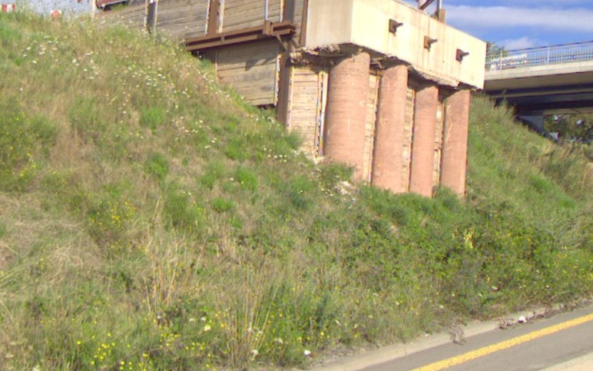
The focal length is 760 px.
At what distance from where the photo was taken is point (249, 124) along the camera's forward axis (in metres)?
16.5

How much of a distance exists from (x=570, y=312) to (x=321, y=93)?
8564 millimetres

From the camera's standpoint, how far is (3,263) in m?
8.39

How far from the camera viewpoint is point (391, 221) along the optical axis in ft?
50.3

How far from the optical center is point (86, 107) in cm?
1179

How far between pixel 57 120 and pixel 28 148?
963 mm

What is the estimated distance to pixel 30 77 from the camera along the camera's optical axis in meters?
12.7

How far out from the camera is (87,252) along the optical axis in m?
9.11

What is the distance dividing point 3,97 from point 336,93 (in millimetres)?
7945

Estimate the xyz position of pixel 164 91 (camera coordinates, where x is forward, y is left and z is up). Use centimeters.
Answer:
(1546, 271, 186)

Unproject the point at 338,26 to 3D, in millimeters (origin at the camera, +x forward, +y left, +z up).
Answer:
(16735, -836, 3277)

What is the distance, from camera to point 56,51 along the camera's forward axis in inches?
578

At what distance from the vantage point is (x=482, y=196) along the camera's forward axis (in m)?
21.1

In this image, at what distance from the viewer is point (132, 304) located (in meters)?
8.25

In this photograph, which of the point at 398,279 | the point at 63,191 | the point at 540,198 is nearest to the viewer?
the point at 398,279

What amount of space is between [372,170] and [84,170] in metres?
8.94

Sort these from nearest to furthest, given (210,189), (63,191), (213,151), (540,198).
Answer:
1. (63,191)
2. (210,189)
3. (213,151)
4. (540,198)

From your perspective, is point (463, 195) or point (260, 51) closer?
point (260, 51)

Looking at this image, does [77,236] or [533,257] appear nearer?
[77,236]

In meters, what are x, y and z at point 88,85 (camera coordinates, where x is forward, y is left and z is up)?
(13.58, 3.81, 1.76)

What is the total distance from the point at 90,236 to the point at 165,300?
10.4ft

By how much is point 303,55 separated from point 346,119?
171cm

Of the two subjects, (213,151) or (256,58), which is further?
(256,58)
